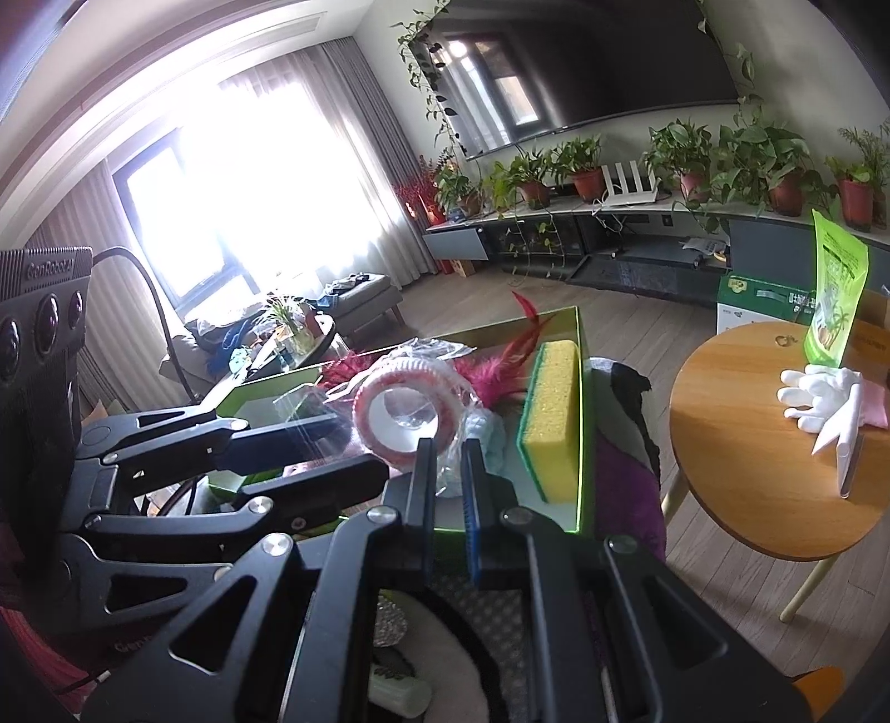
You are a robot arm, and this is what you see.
Would pushing the yellow-green sponge to the left, as seen from the camera, move it toward the pink-and-white bandage roll?
(A) no (B) yes
B
Would it be a mistake to describe the pink-and-white bandage roll as being to the right of the yellow-green sponge in this photo?
(A) no (B) yes
B
